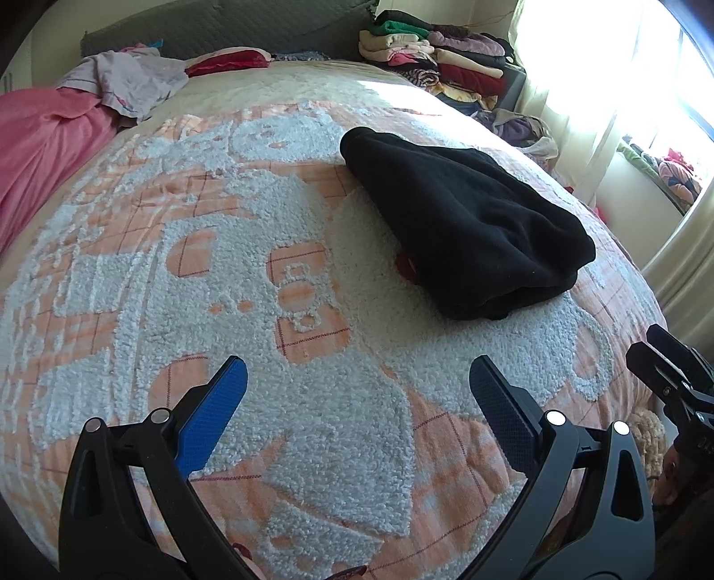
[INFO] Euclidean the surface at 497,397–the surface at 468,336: 11 cm
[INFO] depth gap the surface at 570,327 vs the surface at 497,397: 13 cm
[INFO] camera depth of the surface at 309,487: 11 cm
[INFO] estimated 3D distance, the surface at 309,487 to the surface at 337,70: 136 cm
